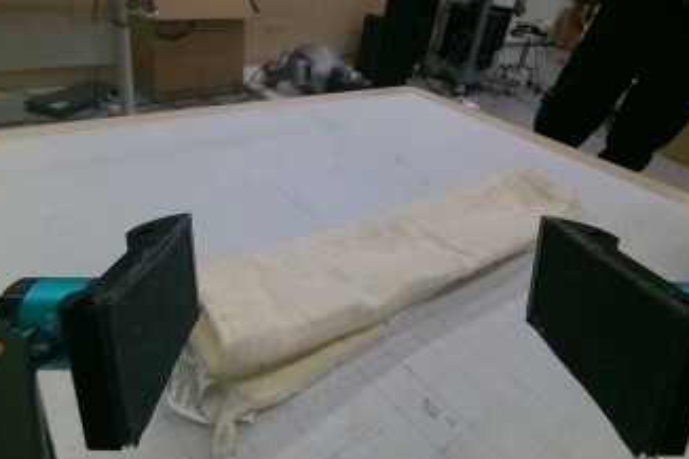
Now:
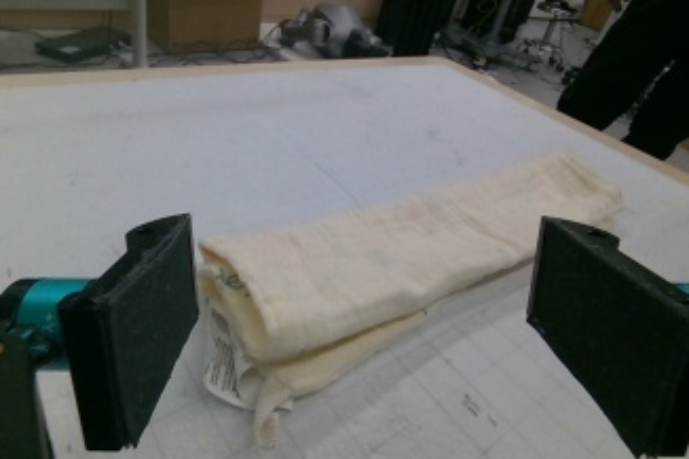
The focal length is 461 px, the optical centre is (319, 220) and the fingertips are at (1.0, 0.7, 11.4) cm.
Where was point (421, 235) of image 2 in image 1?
[381, 252]
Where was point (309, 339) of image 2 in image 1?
[264, 352]
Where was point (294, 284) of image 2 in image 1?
[252, 303]
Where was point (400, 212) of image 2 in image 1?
[361, 232]
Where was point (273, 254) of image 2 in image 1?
[233, 277]
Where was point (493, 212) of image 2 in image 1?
[452, 226]
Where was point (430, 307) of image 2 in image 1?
[390, 319]
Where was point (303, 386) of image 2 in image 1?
[262, 398]
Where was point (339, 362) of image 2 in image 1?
[299, 375]
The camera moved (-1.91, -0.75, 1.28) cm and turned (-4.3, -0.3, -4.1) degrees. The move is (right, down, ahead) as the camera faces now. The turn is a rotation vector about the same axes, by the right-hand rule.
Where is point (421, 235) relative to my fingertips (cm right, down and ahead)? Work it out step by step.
Same point in image 1: (381, 252)
Lens distortion: small
Corrected for the turn = (381, 252) rotated by (4.3, 0.3, 4.1) degrees = (382, 222)
Shift in x = 382 − 421 = -39 px
Pixels from centre = 382 − 319 = 63 px
Depth = (focal length × move right − pixels from centre × move ahead) / shift = (461 × (-1.91) − 63 × 1.28) / (-39) = (-880.51 − 80.64) / (-39) = -961.15 / (-39) = 24.6 cm
Right of the camera = (x − centre x) × depth / focal length = (421 − 319) × 24.6 / 461 = 5.4 cm
Down from the camera = (y − centre y) × depth / focal length = (235 − 220) × 24.6 / 461 = 0.8 cm
From the fingertips = (right, down, depth) − fingertips = (5.4, 0.8, 24.6) − (1.0, 0.7, 11.4) = (4.4, 0.1, 13.2) cm
Between the fingers? no
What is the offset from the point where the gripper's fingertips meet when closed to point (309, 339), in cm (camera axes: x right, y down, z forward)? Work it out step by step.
Same point in image 1: (264, 352)
Lens distortion: small
Corrected for the turn = (264, 352) rotated by (4.3, 0.3, 4.1) degrees = (260, 311)
Shift in x = 260 − 309 = -49 px
Pixels from centre = 260 − 319 = -59 px
Depth = (focal length × move right − pixels from centre × move ahead) / shift = (461 × (-1.91) − (-59) × 1.28) / (-49) = (-880.51 − (-75.52)) / (-49) = -804.99 / (-49) = 16.4 cm
Right of the camera = (x − centre x) × depth / focal length = (309 − 319) × 16.4 / 461 = -0.4 cm
Down from the camera = (y − centre y) × depth / focal length = (339 − 220) × 16.4 / 461 = 4.2 cm
From the fingertips = (right, down, depth) − fingertips = (-0.4, 4.2, 16.4) − (1.0, 0.7, 11.4) = (-1.4, 3.5, 5.0) cm
Between the fingers? no
